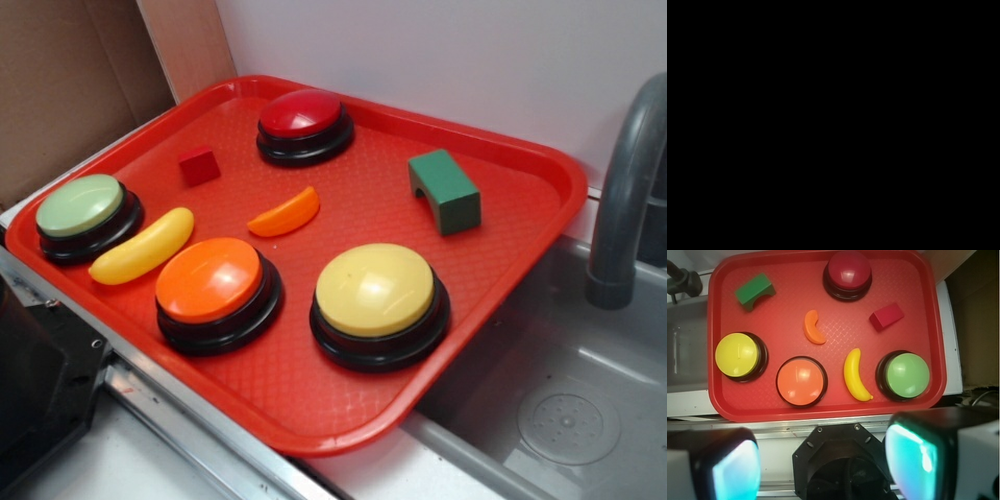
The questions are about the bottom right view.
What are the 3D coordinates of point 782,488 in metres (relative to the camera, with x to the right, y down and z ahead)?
(-0.072, 0.188, 0.280)

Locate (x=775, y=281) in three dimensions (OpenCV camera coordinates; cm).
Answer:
(-9.1, -17.6, 30.6)

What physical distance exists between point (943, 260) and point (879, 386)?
0.817 feet

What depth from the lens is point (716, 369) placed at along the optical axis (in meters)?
0.29

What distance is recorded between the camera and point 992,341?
269 mm

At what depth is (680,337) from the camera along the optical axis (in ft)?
1.04

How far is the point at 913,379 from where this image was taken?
27.2cm

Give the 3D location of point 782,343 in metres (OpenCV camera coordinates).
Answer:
(-0.074, -0.058, 0.299)

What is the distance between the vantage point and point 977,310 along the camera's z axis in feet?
0.95

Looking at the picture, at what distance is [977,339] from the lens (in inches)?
11.69

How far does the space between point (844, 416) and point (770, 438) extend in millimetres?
129

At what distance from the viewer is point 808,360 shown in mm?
268

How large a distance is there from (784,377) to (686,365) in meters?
0.21

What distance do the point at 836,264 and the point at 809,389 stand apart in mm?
211

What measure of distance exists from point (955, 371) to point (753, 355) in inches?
14.36

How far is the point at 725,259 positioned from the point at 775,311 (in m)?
0.14

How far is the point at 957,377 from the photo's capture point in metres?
0.31

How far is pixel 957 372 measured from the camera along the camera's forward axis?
1.022ft
